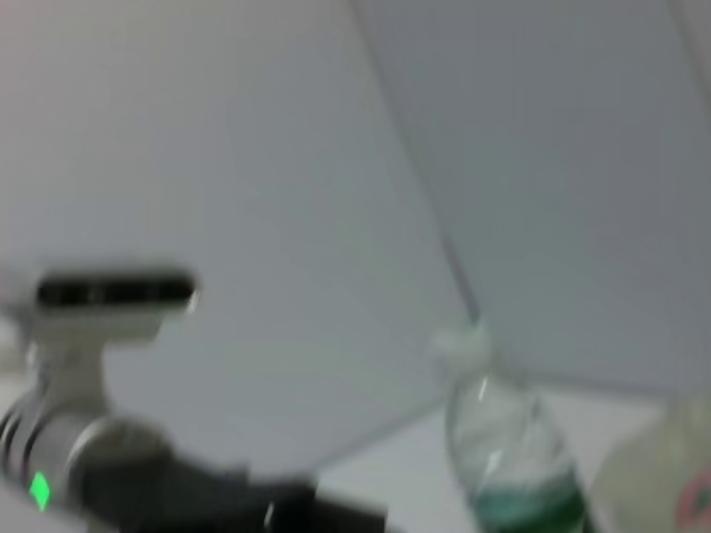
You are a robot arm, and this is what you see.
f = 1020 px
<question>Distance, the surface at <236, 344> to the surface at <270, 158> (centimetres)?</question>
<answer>My estimate is 17.6 centimetres.</answer>
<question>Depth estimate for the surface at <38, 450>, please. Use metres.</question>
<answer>Close to 0.490 metres.</answer>
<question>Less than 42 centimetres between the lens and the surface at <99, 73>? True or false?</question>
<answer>False.</answer>
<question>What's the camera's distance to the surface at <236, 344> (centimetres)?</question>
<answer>Maybe 94.2 centimetres.</answer>
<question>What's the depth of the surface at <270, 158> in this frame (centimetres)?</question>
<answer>It's 95.7 centimetres away.</answer>
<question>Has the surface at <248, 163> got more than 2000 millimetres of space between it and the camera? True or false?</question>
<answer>False.</answer>
